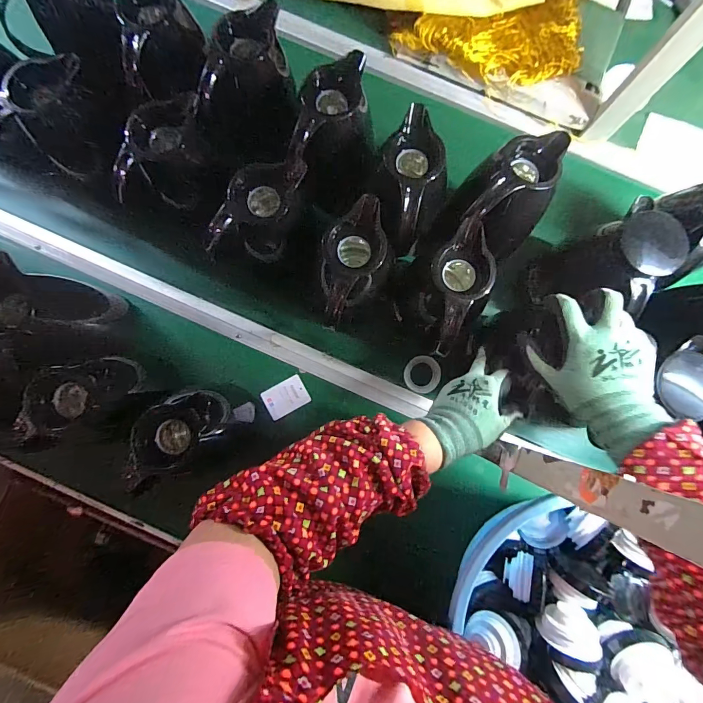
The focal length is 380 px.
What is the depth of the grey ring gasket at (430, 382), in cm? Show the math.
Edges: (422, 355), (422, 395)
Physical size ≈ 6.5 cm
Apparent size = 395 - 355 = 40 px
Depth = focal length · physical size / apparent size = 380 · 6.5 / 40 = 61.8 cm
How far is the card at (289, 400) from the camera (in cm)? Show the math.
Edges: (265, 408), (305, 387)
Physical size ≈ 7.3 cm
Apparent size = √((305 - 265)² + (408 - 387)²) = 45 px
Depth = focal length · physical size / apparent size = 380 · 7.3 / 45 = 61.6 cm
